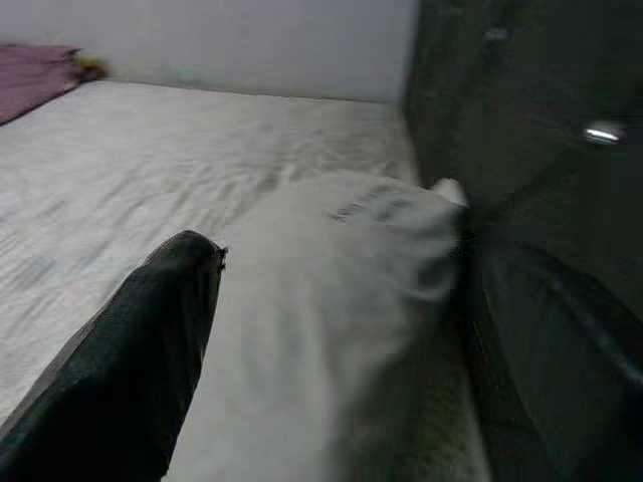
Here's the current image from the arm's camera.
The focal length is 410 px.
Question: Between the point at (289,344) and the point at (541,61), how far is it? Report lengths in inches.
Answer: 14.5 inches

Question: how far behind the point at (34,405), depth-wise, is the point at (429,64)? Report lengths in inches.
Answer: 35.3 inches

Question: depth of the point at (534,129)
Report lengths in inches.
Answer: 15.9 inches

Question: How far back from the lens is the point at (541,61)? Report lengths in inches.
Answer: 16.0 inches

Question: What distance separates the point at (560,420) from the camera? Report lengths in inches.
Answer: 2.9 inches

